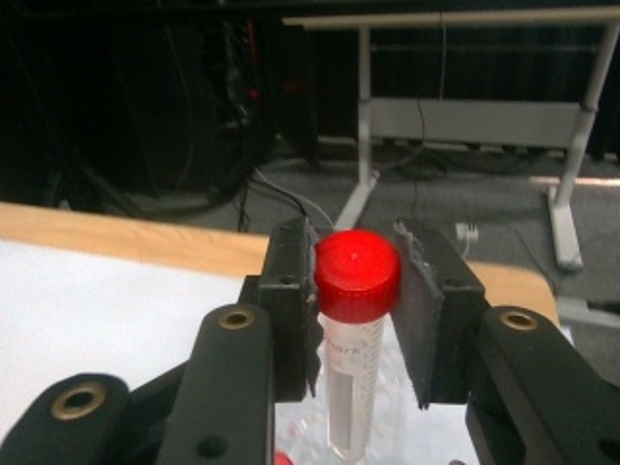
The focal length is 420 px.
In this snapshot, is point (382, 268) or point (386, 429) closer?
point (382, 268)

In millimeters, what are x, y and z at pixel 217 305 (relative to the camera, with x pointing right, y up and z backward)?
(-83, -66, -380)

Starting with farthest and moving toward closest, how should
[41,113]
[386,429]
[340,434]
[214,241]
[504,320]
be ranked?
[41,113]
[214,241]
[386,429]
[340,434]
[504,320]

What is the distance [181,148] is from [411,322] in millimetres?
1580

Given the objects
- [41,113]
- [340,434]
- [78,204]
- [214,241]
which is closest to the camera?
[340,434]

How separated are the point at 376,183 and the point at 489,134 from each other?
19.62 inches

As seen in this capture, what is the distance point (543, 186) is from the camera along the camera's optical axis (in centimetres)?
172.3

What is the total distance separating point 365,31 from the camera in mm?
1439

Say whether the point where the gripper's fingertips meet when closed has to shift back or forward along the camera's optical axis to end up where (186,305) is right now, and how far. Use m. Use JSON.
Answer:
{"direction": "forward", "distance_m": 0.271}

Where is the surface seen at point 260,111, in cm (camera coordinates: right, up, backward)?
(-24.2, 59.4, -206.2)

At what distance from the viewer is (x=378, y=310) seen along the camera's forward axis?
9.2 cm

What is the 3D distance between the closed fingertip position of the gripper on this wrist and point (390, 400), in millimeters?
200

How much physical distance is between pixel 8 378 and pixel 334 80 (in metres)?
1.98

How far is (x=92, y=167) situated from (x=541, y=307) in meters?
1.60

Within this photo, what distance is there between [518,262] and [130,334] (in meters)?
1.29

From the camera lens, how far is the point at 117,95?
141.0 cm

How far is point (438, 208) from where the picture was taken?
1647 mm

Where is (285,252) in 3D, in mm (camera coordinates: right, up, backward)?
(-5, -4, -86)

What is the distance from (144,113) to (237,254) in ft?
3.93

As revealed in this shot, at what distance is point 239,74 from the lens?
1997 millimetres

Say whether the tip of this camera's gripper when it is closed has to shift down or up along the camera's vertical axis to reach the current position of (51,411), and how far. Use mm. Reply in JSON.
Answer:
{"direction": "down", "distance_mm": 17}

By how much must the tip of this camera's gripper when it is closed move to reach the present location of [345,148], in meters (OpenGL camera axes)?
(0.178, 0.447, -2.090)

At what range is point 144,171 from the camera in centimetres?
157.6

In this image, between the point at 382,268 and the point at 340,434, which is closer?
the point at 382,268

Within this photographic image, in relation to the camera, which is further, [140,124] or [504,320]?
[140,124]

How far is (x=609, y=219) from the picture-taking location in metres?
1.52

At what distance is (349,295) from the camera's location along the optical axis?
0.292 ft
